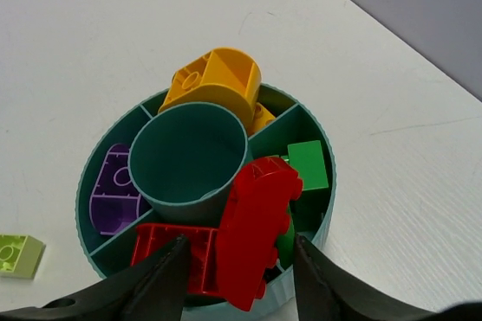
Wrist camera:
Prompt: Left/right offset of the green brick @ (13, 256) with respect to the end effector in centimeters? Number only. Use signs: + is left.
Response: 19.0

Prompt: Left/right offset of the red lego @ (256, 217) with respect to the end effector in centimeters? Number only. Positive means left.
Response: -0.7

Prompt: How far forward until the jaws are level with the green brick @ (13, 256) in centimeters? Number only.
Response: 5.7

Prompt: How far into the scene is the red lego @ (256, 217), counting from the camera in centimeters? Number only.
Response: 13.5

